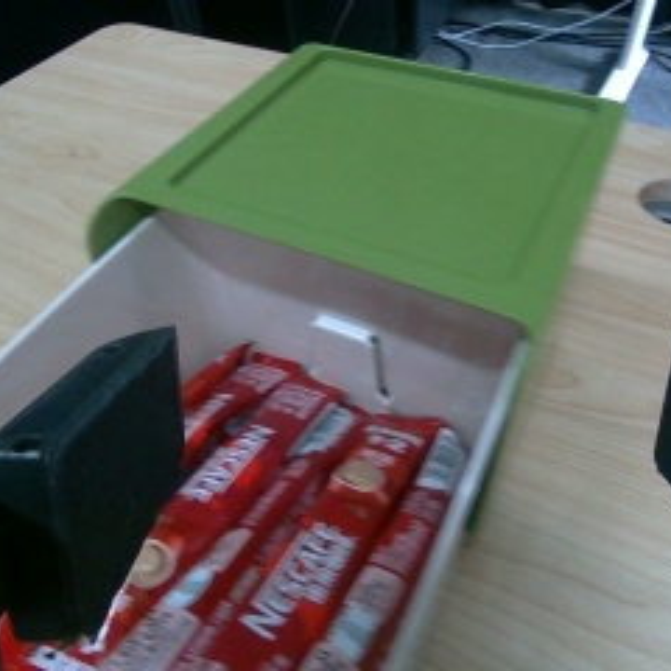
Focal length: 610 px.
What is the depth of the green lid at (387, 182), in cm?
20.4
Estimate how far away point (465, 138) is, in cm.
21.5
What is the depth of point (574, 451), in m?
0.27
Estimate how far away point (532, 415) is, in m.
0.28
